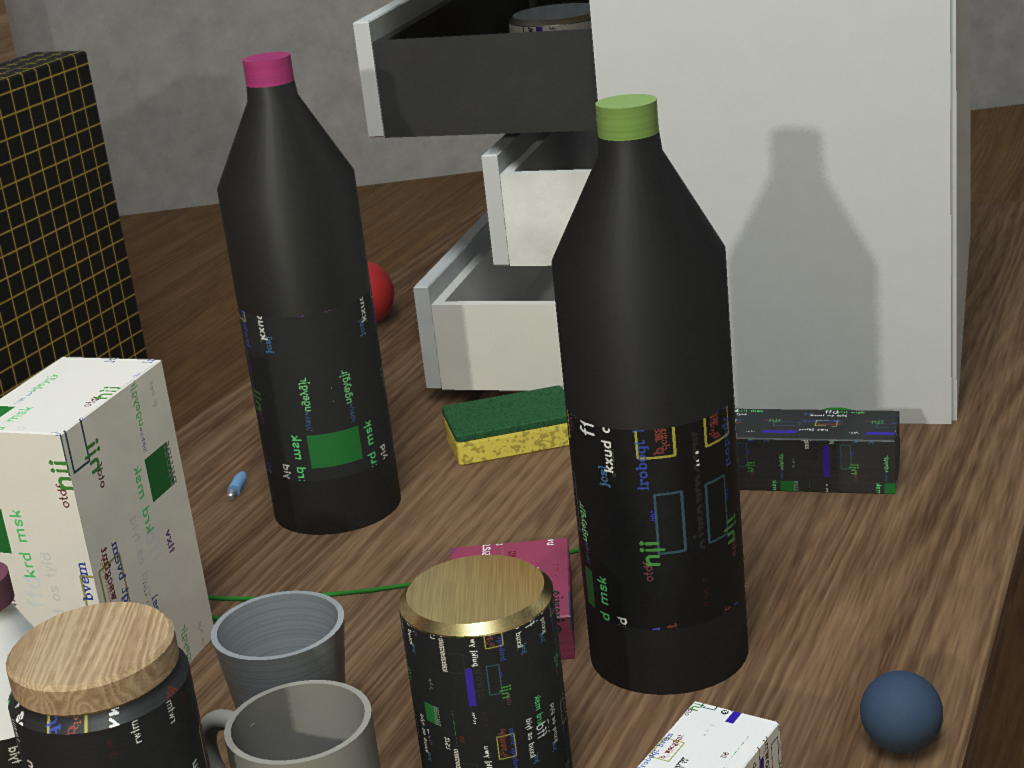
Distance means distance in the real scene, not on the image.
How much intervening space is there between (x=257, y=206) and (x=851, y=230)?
403 millimetres

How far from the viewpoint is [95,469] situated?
0.856 meters

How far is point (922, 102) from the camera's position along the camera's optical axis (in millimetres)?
1068

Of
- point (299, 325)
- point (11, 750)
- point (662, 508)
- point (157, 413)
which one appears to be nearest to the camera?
point (11, 750)

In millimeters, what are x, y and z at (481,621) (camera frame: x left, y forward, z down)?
(14, 746, 108)

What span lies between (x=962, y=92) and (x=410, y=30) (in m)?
0.414

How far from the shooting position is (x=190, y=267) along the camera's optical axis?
12.938 feet

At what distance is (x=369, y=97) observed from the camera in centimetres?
119.3

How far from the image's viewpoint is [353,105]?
4.410 meters

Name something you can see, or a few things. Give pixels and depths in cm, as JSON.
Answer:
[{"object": "plug", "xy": [236, 485], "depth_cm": 115.8}, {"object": "sponge", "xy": [507, 425], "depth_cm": 116.6}]

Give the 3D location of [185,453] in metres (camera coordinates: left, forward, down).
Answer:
(0.248, 1.242, 0.053)

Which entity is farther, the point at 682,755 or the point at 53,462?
the point at 53,462

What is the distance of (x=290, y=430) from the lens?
1065 millimetres

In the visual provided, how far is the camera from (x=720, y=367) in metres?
0.821

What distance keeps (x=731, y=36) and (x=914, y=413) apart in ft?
0.968

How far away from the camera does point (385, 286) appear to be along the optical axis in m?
1.445

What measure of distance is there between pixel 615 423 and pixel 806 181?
36.3cm

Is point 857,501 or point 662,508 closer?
point 662,508
